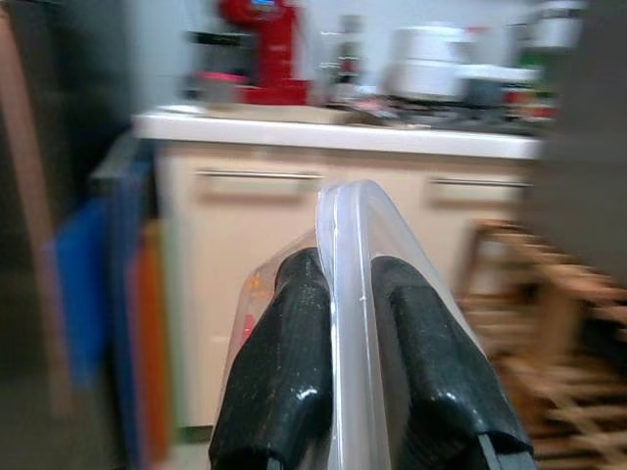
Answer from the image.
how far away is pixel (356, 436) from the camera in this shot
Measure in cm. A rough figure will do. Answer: around 7 centimetres
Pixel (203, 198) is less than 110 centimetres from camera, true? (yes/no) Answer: yes
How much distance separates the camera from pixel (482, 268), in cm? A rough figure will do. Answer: around 89 centimetres
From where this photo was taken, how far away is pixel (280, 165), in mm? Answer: around 732 millimetres
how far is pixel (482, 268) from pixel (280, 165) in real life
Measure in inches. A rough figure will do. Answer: around 20 inches
